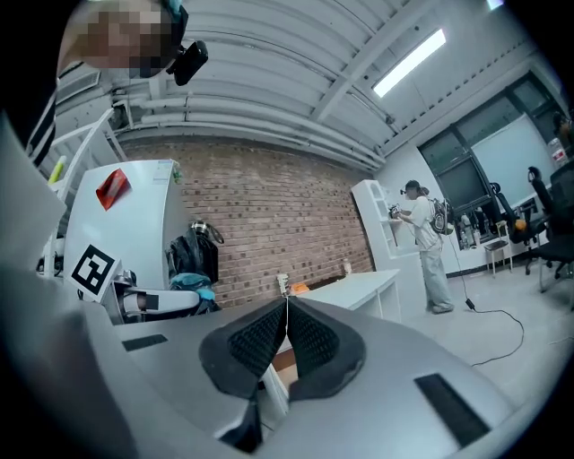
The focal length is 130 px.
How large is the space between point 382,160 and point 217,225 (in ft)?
9.821

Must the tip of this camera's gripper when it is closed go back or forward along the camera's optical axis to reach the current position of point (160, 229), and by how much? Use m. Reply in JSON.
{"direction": "forward", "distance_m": 0.248}

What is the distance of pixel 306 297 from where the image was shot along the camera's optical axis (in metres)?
0.943

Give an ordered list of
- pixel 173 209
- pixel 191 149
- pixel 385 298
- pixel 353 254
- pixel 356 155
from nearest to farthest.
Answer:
1. pixel 173 209
2. pixel 385 298
3. pixel 191 149
4. pixel 353 254
5. pixel 356 155

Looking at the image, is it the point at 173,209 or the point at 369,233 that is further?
the point at 369,233

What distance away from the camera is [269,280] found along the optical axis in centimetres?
108.5

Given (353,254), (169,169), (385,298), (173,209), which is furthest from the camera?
(353,254)

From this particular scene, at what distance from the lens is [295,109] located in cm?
147.7

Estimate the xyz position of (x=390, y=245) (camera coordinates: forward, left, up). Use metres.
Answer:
(1.552, -1.370, -0.191)

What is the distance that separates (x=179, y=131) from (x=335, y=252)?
87.97 inches

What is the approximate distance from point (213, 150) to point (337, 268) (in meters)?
1.859

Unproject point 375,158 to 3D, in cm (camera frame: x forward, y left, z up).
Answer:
(208.0, -162.0, 134.6)

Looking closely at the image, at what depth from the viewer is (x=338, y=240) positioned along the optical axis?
5.085 ft

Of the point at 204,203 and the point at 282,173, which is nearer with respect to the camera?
the point at 204,203

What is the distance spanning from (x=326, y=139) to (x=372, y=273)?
1.785m

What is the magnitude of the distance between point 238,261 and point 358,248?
147.0 centimetres

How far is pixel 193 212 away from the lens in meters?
0.973

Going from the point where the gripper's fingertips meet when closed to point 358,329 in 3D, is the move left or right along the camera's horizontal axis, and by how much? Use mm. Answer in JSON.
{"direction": "right", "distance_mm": 45}

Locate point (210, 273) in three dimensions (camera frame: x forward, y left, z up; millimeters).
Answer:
(208, 132, -74)

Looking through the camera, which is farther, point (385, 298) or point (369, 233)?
point (369, 233)

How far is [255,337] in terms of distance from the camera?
0.068 metres

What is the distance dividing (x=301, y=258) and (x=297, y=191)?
750 millimetres

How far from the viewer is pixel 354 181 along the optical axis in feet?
7.062

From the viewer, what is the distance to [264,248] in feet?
3.766

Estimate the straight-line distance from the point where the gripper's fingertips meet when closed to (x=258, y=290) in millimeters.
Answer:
1033

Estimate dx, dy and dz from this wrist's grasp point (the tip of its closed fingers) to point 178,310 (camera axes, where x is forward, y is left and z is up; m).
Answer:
(0.031, 0.139, -0.054)

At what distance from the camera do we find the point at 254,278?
3.405ft
